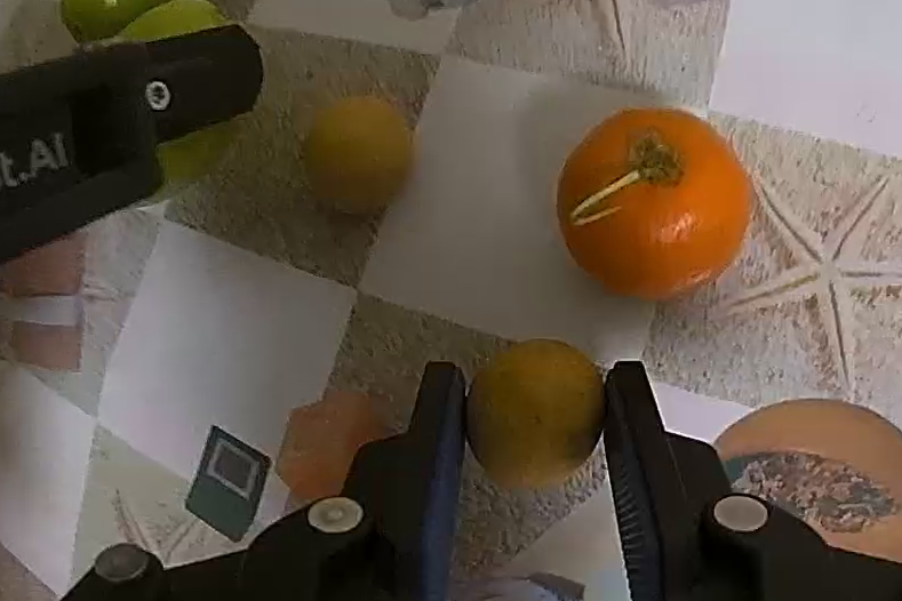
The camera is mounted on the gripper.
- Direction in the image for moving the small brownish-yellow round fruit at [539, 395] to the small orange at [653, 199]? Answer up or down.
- up
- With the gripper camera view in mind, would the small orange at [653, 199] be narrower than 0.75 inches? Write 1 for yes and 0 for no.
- 0
